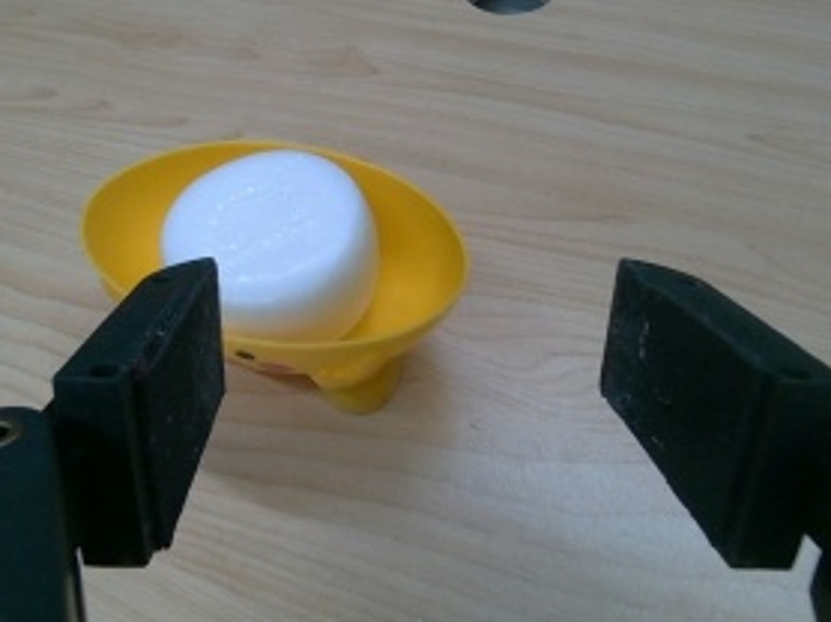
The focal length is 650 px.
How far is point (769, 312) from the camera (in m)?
0.228
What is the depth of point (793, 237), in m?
0.246
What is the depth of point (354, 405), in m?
0.216
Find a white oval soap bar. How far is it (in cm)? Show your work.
Pixel: (270, 213)
Opposite edges: (162, 245), (375, 245)
Size in pixels = 375 - 162 = 213 px
Real size ≈ 6.3 cm
Depth = focal length × real size / size in pixels = 650 × 6.3 / 213 = 19.2 cm
